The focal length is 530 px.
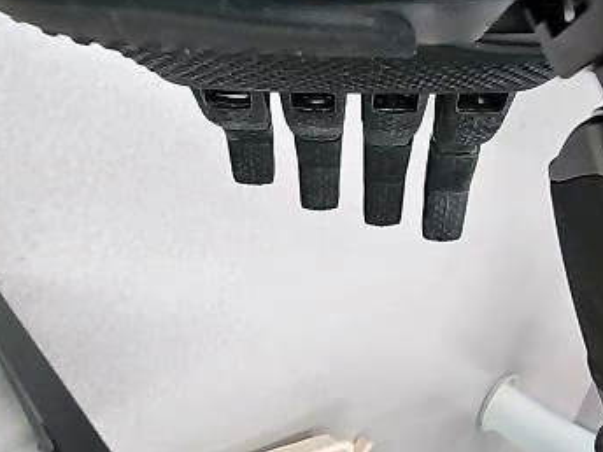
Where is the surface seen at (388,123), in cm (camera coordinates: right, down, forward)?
(2.2, -2.6, 13.2)

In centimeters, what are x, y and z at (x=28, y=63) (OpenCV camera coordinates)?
(-28.3, -16.9, 58.3)

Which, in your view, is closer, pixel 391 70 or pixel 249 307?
pixel 391 70

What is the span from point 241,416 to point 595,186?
1006 mm

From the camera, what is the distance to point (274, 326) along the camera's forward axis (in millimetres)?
969

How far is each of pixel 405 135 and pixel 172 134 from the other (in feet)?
2.009

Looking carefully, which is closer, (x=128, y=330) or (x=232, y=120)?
(x=232, y=120)

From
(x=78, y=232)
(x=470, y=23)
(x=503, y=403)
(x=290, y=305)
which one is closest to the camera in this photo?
(x=470, y=23)

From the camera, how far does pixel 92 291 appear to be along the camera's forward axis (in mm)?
722

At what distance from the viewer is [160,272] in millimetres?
779

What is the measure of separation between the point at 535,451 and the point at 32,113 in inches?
66.58

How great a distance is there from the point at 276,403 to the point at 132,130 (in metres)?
0.622

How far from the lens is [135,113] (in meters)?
0.674

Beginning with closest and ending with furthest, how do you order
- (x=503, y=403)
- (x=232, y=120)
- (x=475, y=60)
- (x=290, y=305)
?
(x=475, y=60)
(x=232, y=120)
(x=290, y=305)
(x=503, y=403)

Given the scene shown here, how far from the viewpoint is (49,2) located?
0.057 m

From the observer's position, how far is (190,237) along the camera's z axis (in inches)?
31.08

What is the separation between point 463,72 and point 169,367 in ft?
2.749

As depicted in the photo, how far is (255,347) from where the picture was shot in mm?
956

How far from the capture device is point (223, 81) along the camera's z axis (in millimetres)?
95

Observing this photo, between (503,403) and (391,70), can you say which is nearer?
(391,70)

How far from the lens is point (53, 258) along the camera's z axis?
67.4 centimetres

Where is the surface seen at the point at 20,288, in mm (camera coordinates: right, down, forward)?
(-336, 75, 660)

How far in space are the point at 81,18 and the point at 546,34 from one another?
5.3cm
